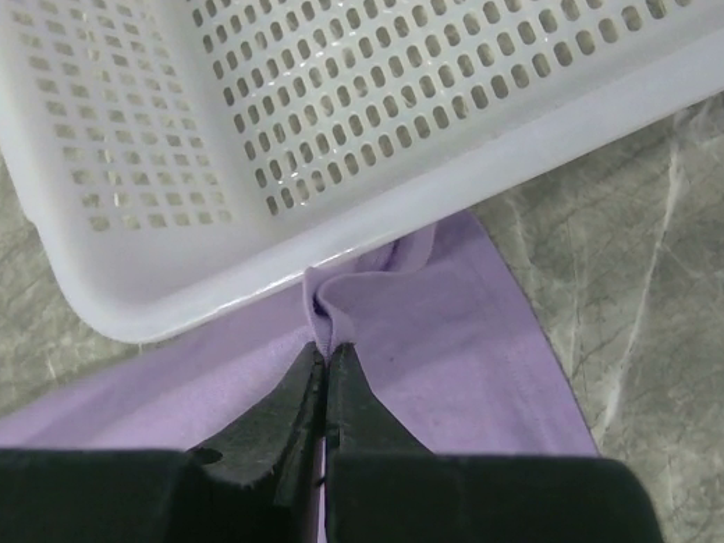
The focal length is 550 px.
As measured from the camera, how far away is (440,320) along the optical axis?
26.3 centimetres

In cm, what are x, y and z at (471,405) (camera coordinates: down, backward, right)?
(6.4, -25.8, 5.2)

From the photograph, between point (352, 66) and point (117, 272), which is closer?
point (117, 272)

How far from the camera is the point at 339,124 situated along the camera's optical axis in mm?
271

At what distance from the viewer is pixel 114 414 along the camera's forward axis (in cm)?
33.7

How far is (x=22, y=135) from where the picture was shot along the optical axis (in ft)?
0.672

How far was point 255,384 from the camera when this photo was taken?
308 millimetres

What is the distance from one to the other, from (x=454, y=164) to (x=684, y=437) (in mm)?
168

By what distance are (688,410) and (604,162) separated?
0.111 meters

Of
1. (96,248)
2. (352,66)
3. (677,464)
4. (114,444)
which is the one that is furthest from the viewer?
(114,444)

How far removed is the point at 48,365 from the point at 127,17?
0.719 ft

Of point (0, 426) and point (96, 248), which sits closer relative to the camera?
point (96, 248)

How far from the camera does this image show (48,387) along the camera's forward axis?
346 millimetres

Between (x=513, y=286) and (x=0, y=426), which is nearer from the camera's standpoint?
(x=513, y=286)

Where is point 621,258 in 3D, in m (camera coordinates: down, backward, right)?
(-0.006, -0.238, 0.112)

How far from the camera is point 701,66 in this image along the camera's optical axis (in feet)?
0.445

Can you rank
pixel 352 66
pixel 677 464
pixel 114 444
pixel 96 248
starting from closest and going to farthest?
1. pixel 96 248
2. pixel 677 464
3. pixel 352 66
4. pixel 114 444

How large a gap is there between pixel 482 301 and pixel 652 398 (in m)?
0.083

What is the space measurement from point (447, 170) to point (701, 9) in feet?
0.493

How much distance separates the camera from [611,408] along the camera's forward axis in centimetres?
24.0

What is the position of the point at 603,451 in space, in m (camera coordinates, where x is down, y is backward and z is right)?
(0.080, -0.242, 0.107)

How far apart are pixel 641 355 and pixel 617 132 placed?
130 mm

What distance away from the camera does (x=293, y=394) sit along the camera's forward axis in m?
0.103
